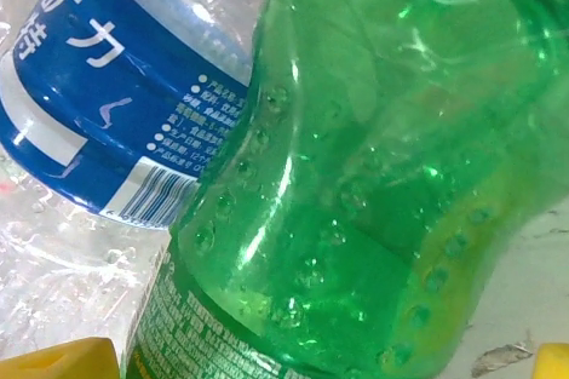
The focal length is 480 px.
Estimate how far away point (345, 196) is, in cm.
7.3
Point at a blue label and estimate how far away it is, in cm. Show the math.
Pixel: (102, 103)
Edge pixels: (55, 189), (178, 1)
Span in the image = sqrt((178 - 55)^2 + (189 - 1)^2) = 225 px
Actual span: about 4.8 cm
Distance = focal length * actual span / span in the image = 480 * 4.8 / 225 = 10.2 cm
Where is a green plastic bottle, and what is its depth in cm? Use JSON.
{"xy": [443, 82], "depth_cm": 7.8}
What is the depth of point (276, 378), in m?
0.075
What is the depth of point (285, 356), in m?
0.074
